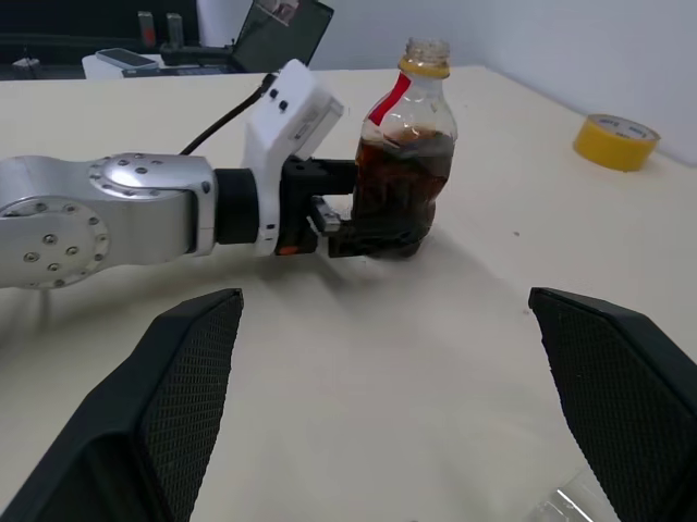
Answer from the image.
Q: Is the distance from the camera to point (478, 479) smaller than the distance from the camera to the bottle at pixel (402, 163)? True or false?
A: true
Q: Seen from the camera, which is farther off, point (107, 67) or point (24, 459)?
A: point (107, 67)
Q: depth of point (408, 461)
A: approx. 8.6 in
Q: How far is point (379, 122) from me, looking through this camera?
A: approx. 10.7 in
